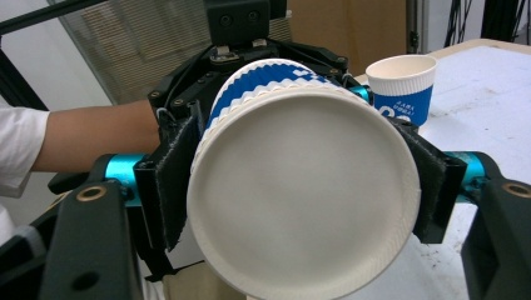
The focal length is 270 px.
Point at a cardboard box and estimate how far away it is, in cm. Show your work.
Position in the image: (356, 28)
Endpoints: (292, 38), (406, 38)
Size in pixels = 406 − 292 = 114 px
True size ≈ 77.0 cm
Depth = focal length × true size ÷ size in pixels = 270 × 77.0 ÷ 114 = 182.4 cm
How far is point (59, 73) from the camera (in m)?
1.76
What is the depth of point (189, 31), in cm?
177.4
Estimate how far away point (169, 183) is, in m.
0.08
